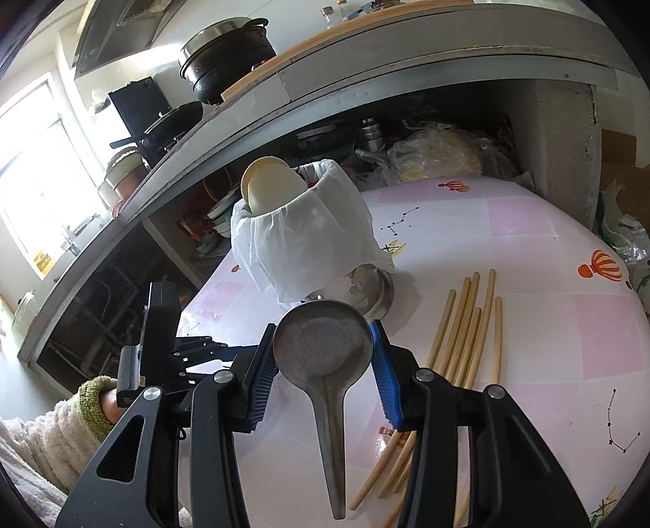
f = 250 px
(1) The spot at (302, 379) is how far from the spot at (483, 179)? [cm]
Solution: 46.5 cm.
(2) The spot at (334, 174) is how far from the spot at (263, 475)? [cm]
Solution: 29.3 cm.
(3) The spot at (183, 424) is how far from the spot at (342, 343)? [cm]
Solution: 6.7 cm.
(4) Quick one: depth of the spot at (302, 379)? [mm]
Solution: 91 mm.
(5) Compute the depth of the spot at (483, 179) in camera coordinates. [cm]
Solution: 37.1 cm.
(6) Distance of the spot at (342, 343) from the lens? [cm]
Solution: 9.4 cm.
